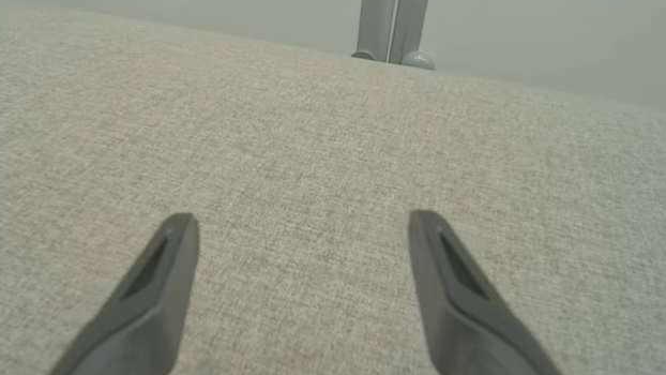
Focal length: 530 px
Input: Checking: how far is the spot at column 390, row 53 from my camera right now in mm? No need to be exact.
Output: 642mm
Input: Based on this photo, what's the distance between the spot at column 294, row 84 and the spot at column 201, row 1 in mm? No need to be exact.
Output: 454mm
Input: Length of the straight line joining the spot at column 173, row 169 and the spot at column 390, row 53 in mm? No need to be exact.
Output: 499mm
